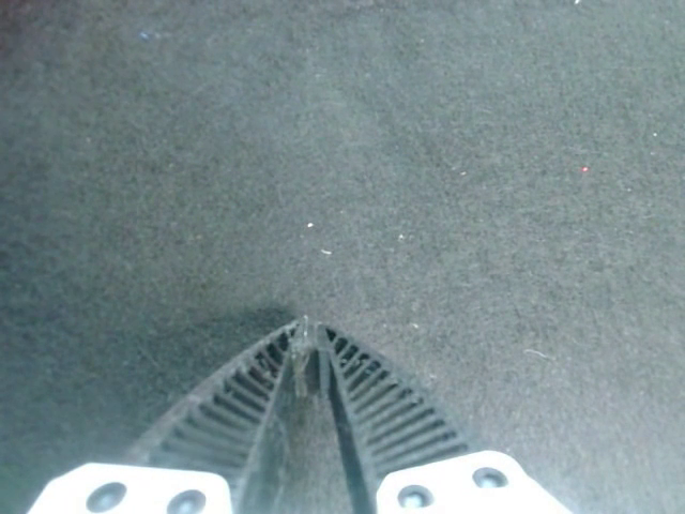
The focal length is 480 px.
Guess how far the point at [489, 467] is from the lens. 0.079 m.
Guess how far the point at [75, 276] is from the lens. 0.132 m.
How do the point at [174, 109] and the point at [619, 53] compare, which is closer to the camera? The point at [174, 109].
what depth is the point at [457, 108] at 0.158 m.
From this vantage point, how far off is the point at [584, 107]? 0.165 m.
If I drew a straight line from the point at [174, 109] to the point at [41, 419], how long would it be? 0.092 m.
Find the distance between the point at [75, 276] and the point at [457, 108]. 0.125 m.
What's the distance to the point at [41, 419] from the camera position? 0.125 m.
